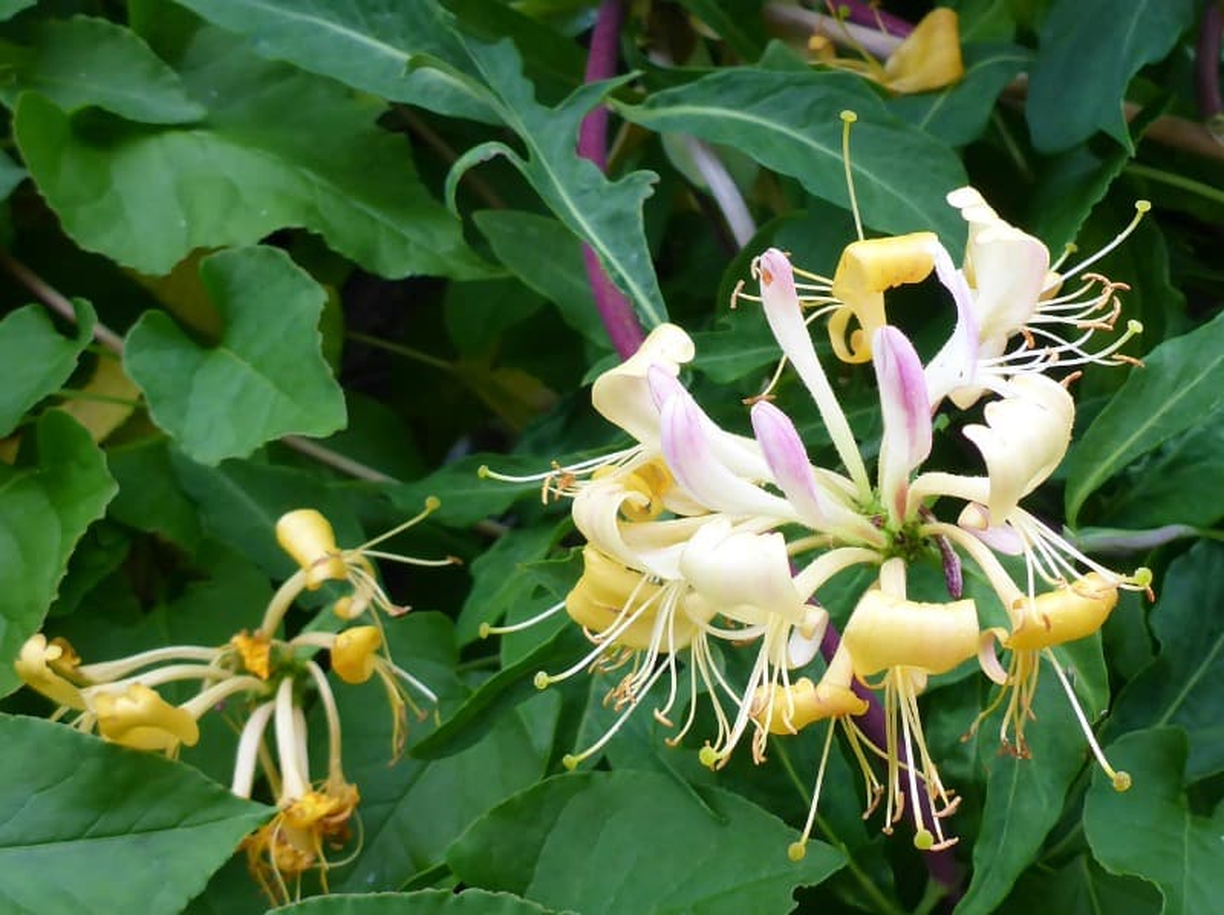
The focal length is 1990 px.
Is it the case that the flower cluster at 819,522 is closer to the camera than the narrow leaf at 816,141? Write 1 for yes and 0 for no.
1

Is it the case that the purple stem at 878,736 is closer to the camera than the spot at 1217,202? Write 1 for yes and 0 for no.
1

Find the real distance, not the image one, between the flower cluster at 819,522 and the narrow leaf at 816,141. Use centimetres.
8.1 centimetres.

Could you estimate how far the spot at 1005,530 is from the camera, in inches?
8.9 inches.

